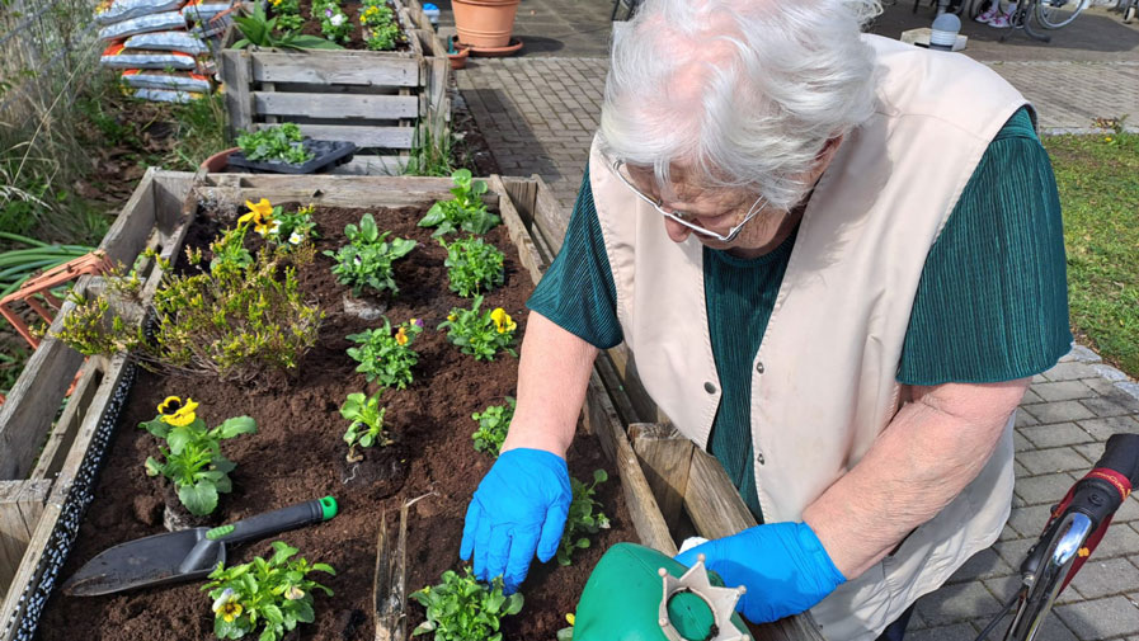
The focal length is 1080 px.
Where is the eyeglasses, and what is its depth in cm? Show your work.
Pixel: (687, 216)
Edge pixels: (613, 171), (742, 229)
Span in the image = √((742 - 613)² + (229 - 171)²) = 141 px
Real span ≈ 12.6 cm
Distance = focal length × real span / span in the image = 1080 × 12.6 / 141 = 96.5 cm
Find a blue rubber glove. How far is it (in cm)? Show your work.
Pixel: (771, 569)
Edge pixels: (677, 555), (845, 581)
Span in the image = √((845 - 677)² + (581 - 555)²) = 170 px
Real span ≈ 16.5 cm
Distance = focal length × real span / span in the image = 1080 × 16.5 / 170 = 104.8 cm
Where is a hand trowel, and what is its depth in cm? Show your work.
Pixel: (186, 550)
Edge pixels: (64, 588), (335, 504)
Span in the image = √((335 - 64)² + (588 - 504)²) = 284 px
Real span ≈ 30.2 cm
Distance = focal length × real span / span in the image = 1080 × 30.2 / 284 = 114.8 cm
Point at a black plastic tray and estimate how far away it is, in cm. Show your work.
Pixel: (311, 166)
Edge pixels: (230, 165), (354, 151)
Span in the image = √((354 - 230)² + (165 - 151)²) = 125 px
Real span ≈ 27.9 cm
Distance = focal length × real span / span in the image = 1080 × 27.9 / 125 = 241.1 cm
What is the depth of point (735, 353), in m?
1.121
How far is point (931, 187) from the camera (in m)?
0.932
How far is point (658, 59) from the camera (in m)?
0.891
